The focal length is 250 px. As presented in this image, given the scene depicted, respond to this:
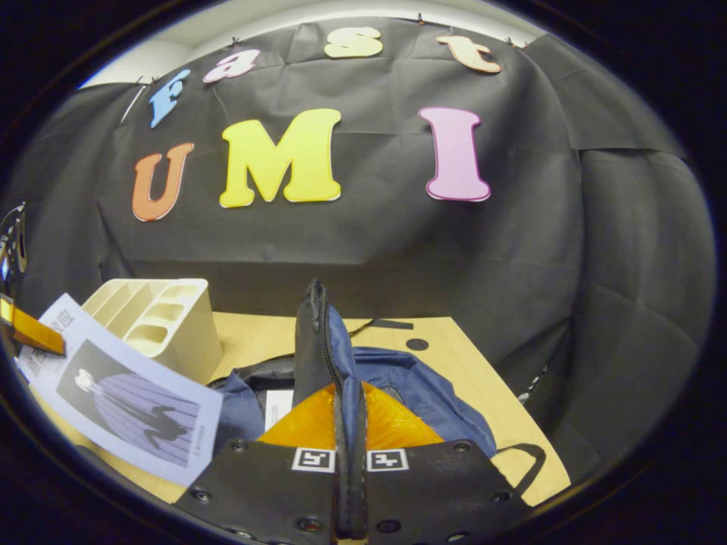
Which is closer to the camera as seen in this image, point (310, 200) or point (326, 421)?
point (326, 421)

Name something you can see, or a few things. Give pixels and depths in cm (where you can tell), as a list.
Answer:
- black bag strap [539, 462]
- bookshelf [158, 322]: 33.3 cm

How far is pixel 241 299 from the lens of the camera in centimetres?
69.1

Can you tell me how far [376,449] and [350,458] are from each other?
0.011 m

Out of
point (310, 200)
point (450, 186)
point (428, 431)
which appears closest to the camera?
point (428, 431)

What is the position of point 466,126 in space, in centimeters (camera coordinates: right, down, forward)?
(25.8, -41.3, 47.7)

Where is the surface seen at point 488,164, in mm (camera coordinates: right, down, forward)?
(310, -310, 511)

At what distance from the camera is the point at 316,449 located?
6.1cm

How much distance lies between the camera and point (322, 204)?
1.964ft

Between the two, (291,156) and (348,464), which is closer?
(348,464)

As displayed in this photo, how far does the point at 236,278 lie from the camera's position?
0.665 metres

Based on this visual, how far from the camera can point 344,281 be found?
64.9cm

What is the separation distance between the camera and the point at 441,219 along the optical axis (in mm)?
576

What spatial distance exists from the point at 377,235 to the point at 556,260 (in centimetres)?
52.7

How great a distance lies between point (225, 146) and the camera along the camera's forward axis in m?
0.573

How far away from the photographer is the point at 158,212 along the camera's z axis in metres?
0.591

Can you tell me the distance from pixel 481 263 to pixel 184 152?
0.984 m

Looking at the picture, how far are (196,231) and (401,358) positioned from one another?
0.697 meters
